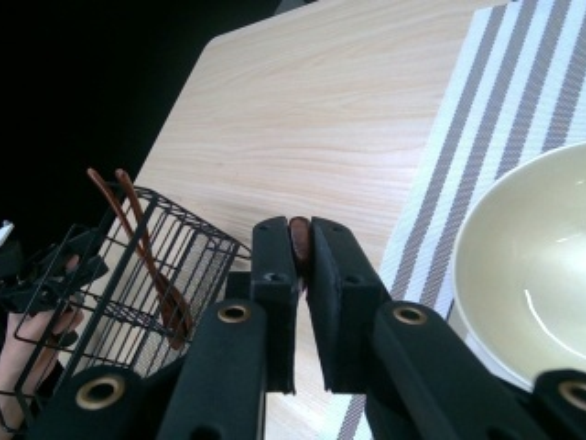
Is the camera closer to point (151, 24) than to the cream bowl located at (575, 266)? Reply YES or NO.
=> NO
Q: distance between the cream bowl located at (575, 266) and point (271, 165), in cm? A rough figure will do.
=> around 30 centimeters
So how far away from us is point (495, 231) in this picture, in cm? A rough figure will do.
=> around 22 centimeters
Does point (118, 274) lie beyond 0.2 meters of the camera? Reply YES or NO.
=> YES
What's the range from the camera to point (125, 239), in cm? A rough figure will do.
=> around 60 centimeters
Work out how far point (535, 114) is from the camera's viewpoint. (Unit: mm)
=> around 295 millimeters
